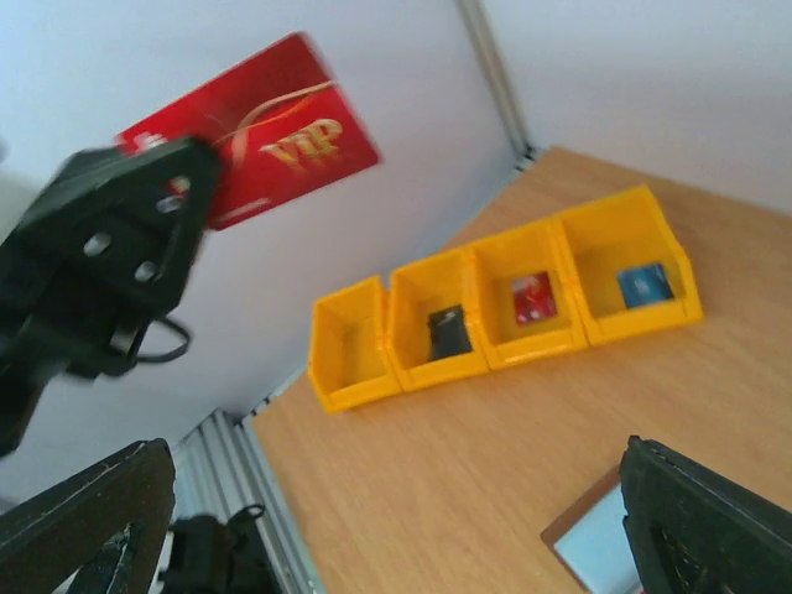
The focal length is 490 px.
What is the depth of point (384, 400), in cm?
68.7
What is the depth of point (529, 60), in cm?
73.7
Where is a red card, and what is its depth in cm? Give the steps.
Position in the image: (281, 126)
Endpoints: (209, 82), (280, 203)
Size in the image = sqrt((280 - 209)^2 + (203 - 82)^2) = 140 px
True size: about 4.9 cm
Depth = focal length * true size / size in the image = 490 * 4.9 / 140 = 17.1 cm
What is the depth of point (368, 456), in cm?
64.5
